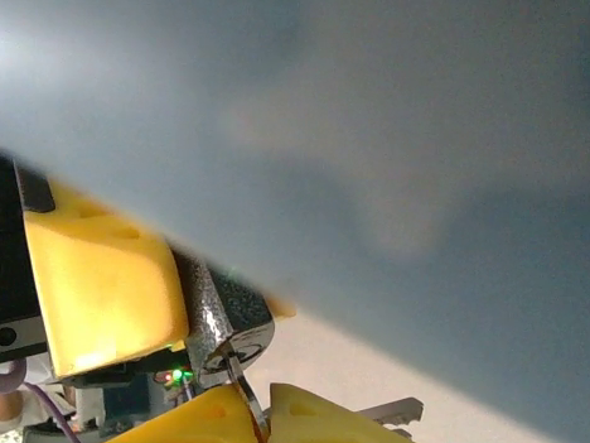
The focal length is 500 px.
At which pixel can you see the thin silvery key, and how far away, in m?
(252, 396), 0.083 m

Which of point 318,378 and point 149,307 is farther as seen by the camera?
point 318,378

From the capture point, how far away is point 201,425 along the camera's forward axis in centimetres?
7.2

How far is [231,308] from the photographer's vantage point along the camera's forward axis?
0.268ft

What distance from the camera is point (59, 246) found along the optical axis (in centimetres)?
9.1

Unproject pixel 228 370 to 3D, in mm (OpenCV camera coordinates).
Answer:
(-12, 27, 89)

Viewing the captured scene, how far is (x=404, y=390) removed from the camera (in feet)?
0.72

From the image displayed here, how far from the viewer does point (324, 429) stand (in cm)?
7.3

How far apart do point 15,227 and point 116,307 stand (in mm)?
78

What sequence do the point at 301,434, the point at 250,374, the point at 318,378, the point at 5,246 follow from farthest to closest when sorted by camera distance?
the point at 250,374
the point at 318,378
the point at 5,246
the point at 301,434

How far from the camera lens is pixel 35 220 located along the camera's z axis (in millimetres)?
92

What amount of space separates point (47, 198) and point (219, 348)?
1.85 inches

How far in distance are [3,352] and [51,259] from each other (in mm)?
81

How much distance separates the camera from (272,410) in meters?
0.08

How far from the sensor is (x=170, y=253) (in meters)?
0.09

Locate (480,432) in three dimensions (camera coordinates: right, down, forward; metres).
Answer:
(0.066, 0.075, 0.180)

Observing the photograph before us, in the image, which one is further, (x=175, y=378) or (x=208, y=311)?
(x=175, y=378)

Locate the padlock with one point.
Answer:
(228,316)

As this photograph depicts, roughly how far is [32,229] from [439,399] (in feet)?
0.55
